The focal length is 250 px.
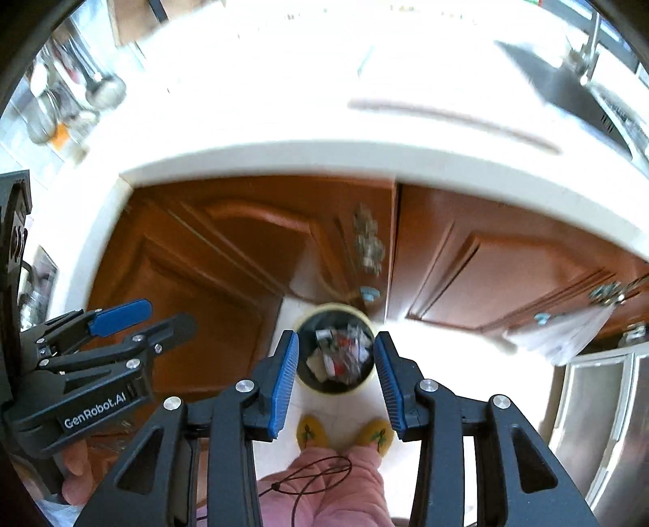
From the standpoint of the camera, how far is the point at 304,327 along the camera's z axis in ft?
2.300

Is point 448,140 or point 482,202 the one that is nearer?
point 448,140

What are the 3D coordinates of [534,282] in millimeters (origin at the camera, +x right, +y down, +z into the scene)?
(273, 6, 252)

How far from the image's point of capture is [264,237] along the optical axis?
0.359 meters

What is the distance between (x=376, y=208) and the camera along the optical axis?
0.212 meters

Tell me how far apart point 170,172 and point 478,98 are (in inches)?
11.88

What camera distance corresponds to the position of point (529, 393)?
58.0 centimetres

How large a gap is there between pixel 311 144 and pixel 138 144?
26.4cm

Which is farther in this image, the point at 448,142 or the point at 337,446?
the point at 337,446

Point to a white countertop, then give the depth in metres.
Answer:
(324, 121), 0.147 metres

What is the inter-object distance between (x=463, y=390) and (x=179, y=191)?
85.6cm

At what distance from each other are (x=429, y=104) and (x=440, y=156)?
4.2cm

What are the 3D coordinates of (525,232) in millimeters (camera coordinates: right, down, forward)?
(178, -42, 174)

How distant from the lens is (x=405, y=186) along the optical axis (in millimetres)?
185

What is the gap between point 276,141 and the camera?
6.28 inches

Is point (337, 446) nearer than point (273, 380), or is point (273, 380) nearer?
point (273, 380)

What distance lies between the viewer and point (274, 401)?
7.4 cm

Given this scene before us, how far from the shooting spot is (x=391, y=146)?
0.139m
